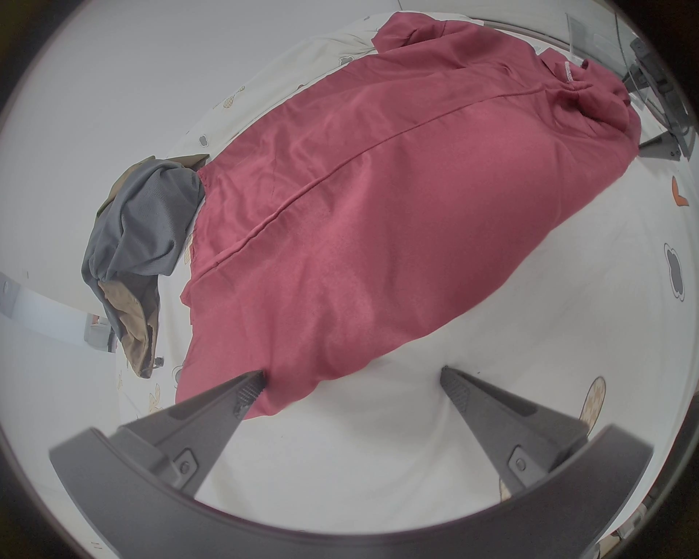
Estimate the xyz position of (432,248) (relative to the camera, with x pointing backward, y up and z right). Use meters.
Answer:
(-0.069, 0.013, 0.032)

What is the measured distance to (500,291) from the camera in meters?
0.07

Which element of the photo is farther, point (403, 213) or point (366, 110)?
point (366, 110)

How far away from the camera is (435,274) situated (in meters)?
0.07

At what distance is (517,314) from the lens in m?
0.07

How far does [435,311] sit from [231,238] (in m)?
0.18

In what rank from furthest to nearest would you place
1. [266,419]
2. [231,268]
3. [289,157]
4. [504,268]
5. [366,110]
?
[289,157] → [366,110] → [231,268] → [266,419] → [504,268]

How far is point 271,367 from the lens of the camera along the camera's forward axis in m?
0.09

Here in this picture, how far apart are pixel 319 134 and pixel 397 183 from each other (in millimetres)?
140

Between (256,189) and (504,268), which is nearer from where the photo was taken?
(504,268)

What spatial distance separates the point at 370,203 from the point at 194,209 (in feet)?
1.07

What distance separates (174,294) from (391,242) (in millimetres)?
277

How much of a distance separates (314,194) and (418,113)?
0.12 meters

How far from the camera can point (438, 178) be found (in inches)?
3.04

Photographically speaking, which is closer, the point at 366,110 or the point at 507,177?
the point at 507,177

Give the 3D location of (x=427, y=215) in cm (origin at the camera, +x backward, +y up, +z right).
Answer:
(-7.3, 2.7, 3.3)

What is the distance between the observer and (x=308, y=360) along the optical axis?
0.08m

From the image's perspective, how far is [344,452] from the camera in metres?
0.07

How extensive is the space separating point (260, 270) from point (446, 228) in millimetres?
100

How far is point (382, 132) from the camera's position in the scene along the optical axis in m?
0.13

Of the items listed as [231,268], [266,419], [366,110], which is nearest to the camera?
[266,419]

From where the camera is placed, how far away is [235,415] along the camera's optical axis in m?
0.06

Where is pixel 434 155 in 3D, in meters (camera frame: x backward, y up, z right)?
(-0.083, 0.065, 0.044)
